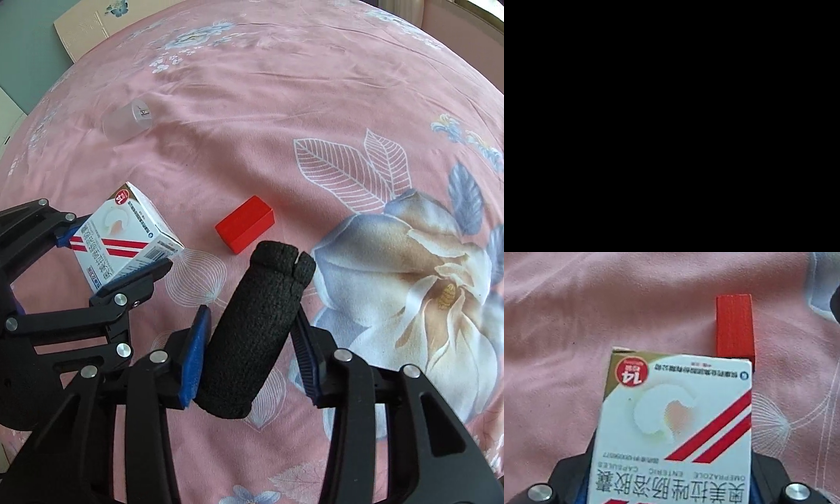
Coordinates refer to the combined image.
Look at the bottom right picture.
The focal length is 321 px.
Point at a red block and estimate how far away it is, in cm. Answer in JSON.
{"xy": [733, 326], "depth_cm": 16.6}
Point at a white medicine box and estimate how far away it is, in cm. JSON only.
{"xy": [674, 450], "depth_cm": 8.3}
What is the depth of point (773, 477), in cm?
8.6
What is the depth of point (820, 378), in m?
0.157
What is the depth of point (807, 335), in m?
0.171
